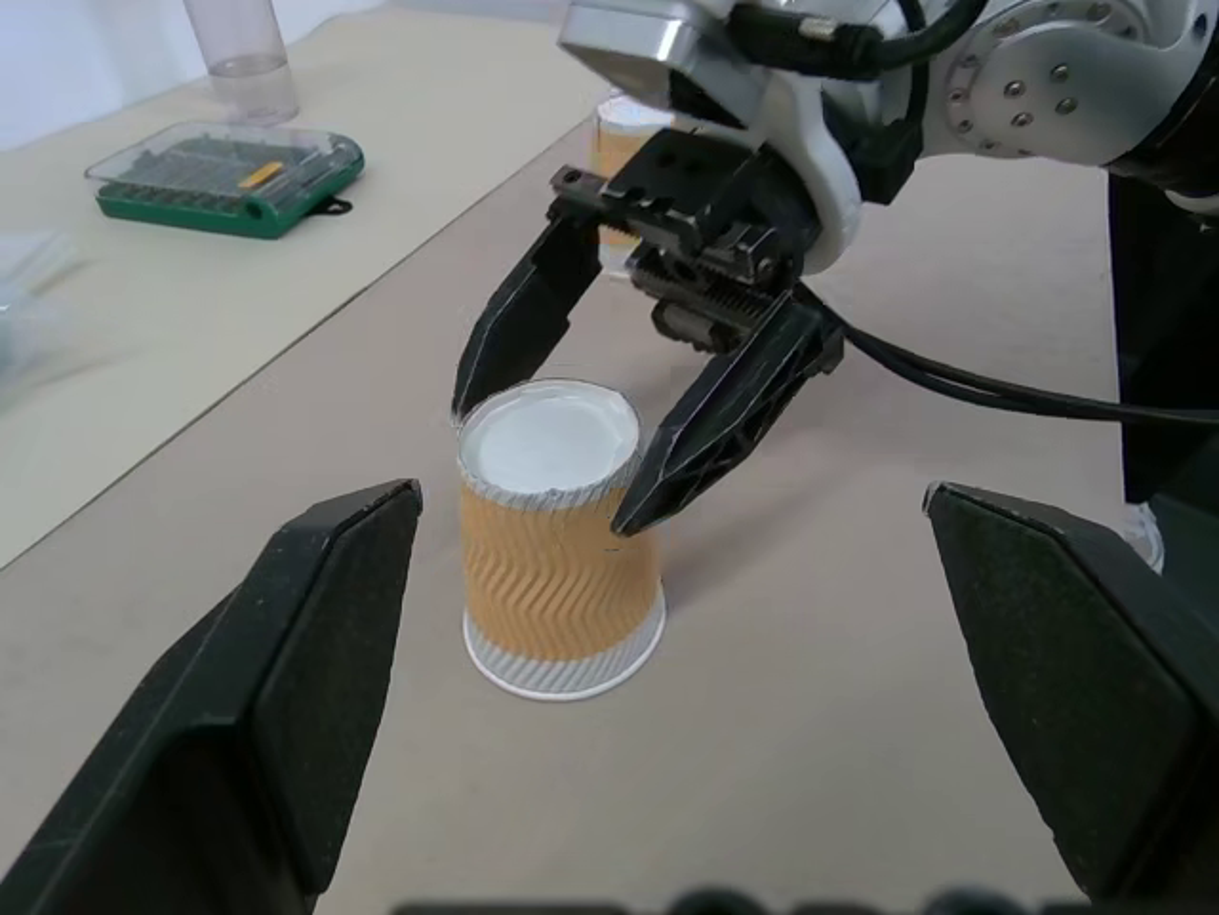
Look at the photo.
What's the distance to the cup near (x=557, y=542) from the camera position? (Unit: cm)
~19.3 centimeters.
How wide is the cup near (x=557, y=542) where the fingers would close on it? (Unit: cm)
~5.3 centimeters.
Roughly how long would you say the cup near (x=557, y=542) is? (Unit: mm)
~100 millimeters.
